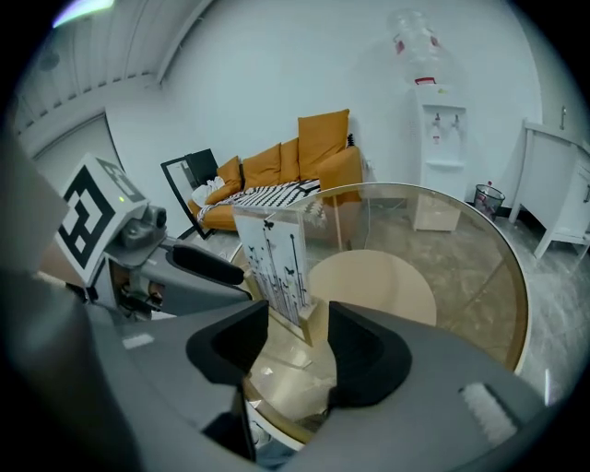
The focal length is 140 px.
Q1. Need depth of the spot at pixel <187, 206> from the camera. Reply in plain English.
A1. Approximately 52 inches.

Q2. Please identify which of the spot at pixel <233, 139> and the spot at pixel <335, 202> is nearest the camera. Reply in plain English.
A2. The spot at pixel <335, 202> is in front.

Q3. Locate the sofa with one point.
A3. <286, 157>

